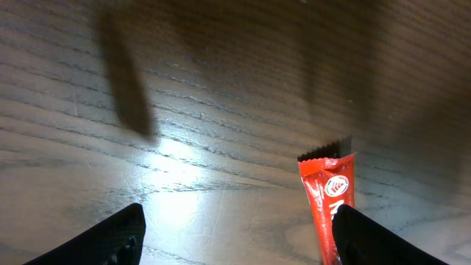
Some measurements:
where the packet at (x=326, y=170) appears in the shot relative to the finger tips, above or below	above
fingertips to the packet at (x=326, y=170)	7.0 centimeters
